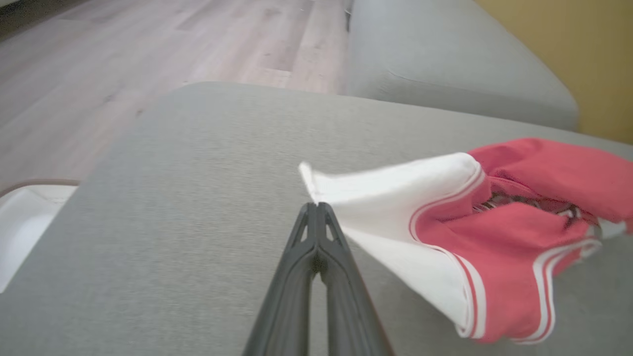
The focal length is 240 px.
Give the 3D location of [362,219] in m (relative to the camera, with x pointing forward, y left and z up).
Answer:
(0.161, -0.031, -0.021)

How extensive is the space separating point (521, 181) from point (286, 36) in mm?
1551

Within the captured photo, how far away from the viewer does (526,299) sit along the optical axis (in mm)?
148

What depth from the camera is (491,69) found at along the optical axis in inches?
22.90

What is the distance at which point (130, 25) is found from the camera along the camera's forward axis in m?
1.324

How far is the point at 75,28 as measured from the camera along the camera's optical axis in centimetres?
125.5

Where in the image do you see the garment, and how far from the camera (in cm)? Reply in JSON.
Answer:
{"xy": [494, 232], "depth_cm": 18.5}

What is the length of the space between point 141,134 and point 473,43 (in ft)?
2.713

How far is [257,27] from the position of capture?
146.7 centimetres

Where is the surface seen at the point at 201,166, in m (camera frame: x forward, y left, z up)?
(0.276, 0.132, 0.026)

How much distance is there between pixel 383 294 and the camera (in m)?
0.204

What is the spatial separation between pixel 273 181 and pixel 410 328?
0.188 meters

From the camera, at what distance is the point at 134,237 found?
221 mm

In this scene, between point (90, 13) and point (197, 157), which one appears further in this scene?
point (90, 13)

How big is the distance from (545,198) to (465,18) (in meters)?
0.917

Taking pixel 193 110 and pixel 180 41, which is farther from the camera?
pixel 180 41

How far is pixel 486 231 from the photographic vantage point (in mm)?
187

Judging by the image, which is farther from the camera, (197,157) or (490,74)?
(490,74)
